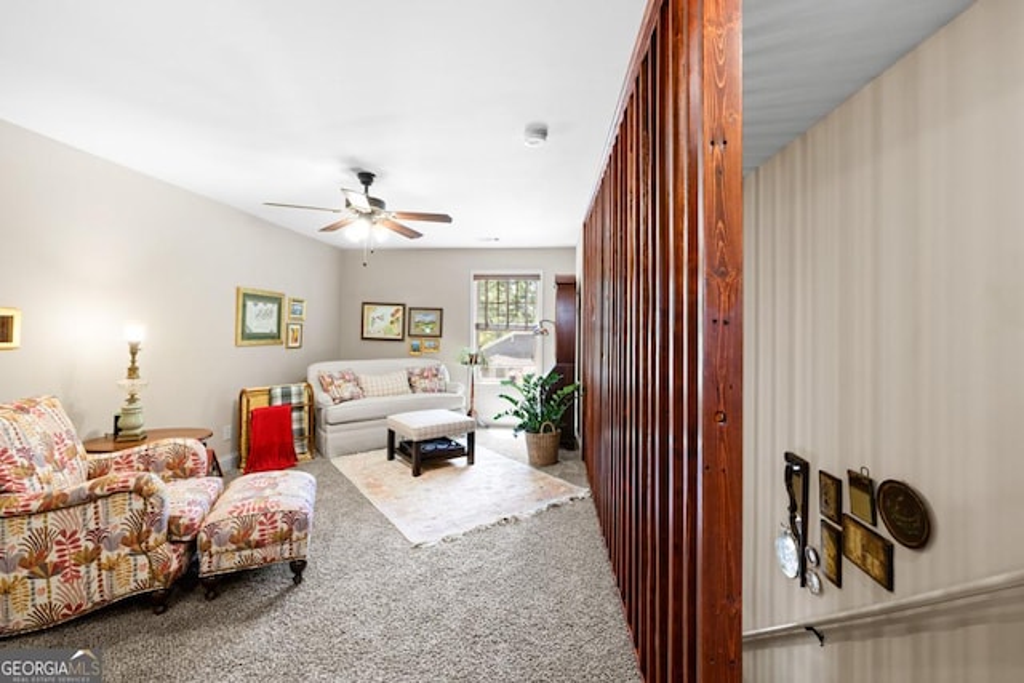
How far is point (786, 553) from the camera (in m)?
2.36
